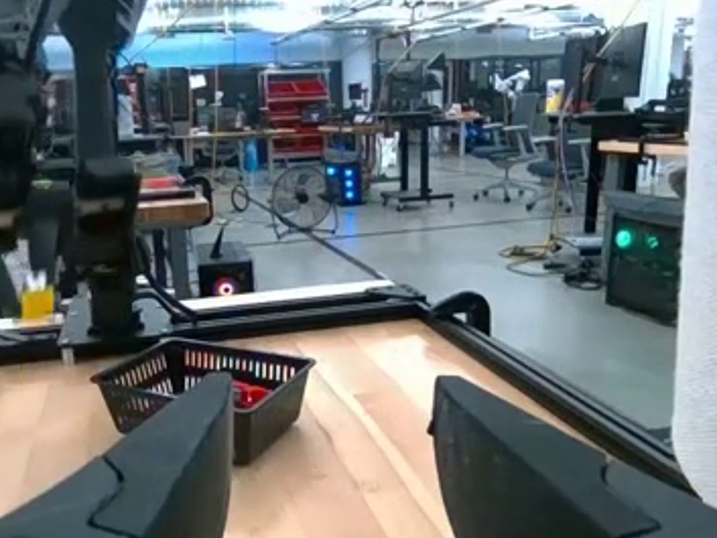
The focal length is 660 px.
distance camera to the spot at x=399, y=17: 499.3 cm
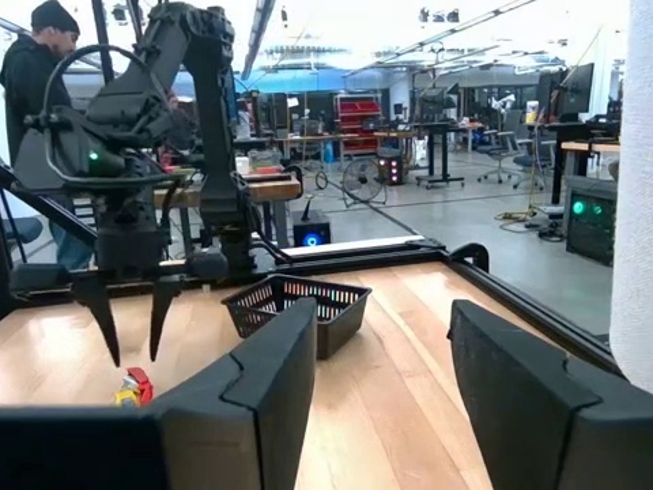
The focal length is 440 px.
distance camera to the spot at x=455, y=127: 492.3 cm
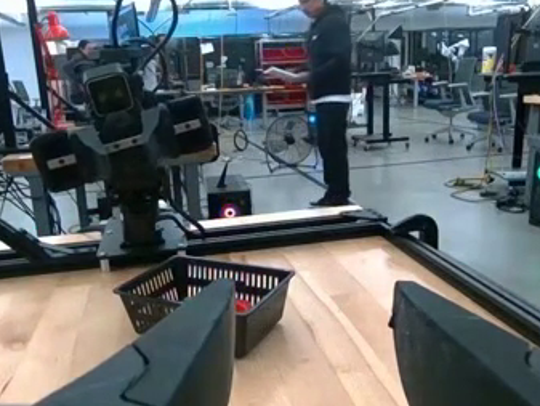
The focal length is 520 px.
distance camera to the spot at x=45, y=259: 72.6 cm
